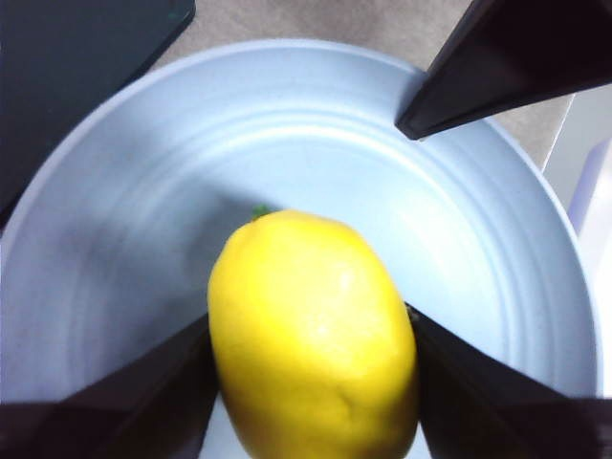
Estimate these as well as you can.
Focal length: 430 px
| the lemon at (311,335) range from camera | 3.6 inches |
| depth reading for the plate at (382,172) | 8.3 inches |
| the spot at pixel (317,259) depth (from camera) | 3.8 inches |
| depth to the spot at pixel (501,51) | 5.2 inches |
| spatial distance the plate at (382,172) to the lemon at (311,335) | 5.3 inches |
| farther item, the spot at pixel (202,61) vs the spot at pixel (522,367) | the spot at pixel (522,367) |
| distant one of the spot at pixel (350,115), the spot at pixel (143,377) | the spot at pixel (350,115) |
